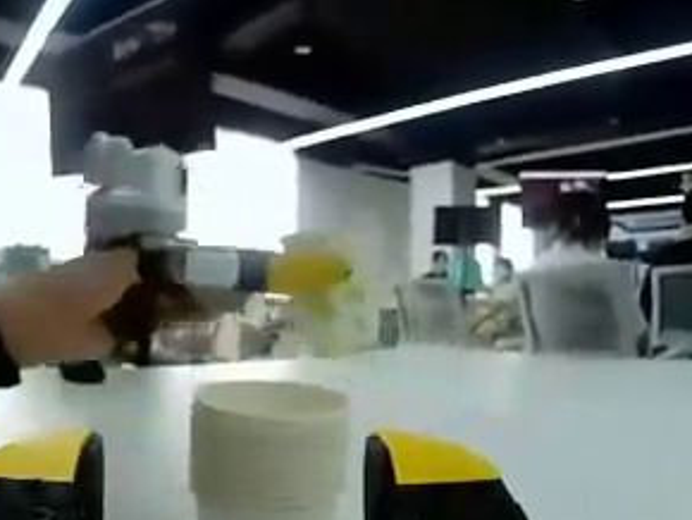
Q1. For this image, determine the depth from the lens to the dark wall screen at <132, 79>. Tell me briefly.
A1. 1.03 m or so.

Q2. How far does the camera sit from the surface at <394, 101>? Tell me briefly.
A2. Looks like 4.85 m.

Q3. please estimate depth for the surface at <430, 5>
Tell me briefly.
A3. Close to 3.27 m.

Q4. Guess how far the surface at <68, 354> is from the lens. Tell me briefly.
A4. Somewhere near 0.32 m.

